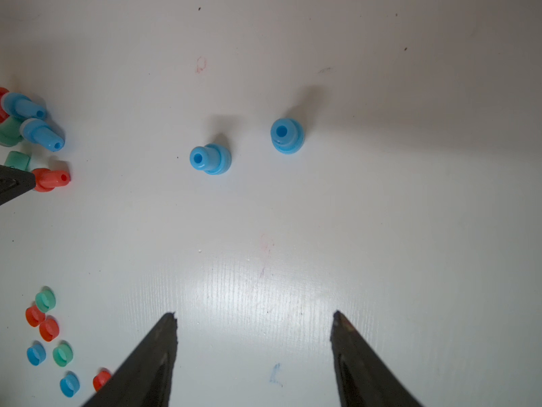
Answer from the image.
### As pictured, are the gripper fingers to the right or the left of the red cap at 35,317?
right

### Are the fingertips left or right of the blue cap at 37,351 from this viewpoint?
right

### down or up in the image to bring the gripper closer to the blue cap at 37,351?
down

